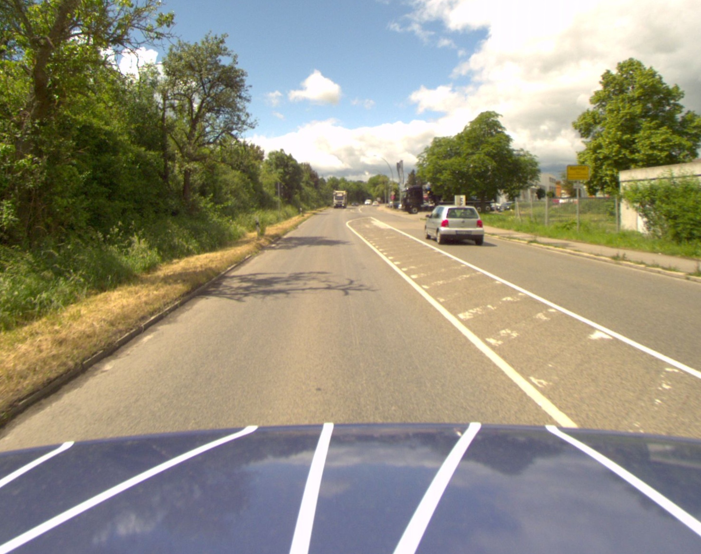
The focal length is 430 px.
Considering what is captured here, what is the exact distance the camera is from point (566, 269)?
1110cm

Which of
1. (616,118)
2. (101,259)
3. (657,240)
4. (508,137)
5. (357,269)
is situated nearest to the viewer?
(101,259)

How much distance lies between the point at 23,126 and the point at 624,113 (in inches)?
1384

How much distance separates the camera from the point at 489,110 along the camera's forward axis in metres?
41.5

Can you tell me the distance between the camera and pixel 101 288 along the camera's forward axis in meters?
8.32

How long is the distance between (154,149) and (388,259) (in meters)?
10.9

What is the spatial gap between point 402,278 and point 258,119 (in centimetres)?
1303

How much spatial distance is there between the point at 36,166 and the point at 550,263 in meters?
12.4

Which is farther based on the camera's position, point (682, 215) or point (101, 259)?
point (682, 215)

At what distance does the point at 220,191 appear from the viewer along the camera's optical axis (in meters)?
26.1

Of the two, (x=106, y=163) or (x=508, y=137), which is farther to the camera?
(x=508, y=137)

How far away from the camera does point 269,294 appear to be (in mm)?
8208

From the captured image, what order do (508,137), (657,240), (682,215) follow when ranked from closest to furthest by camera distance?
(682,215) < (657,240) < (508,137)

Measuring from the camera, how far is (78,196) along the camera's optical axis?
1068cm

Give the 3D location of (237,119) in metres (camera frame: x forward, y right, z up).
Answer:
(17.70, -4.91, 6.78)

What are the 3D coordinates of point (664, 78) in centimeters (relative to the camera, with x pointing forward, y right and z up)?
(3011, 2222, 1409)

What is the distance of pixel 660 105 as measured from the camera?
100 feet

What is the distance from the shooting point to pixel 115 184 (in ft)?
39.5

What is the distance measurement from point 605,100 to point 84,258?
38.3 meters

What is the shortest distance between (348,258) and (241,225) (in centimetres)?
1227

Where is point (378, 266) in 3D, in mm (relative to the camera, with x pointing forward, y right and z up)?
(11168, 673, 300)

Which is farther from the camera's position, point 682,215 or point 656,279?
point 682,215

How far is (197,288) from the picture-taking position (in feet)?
26.6
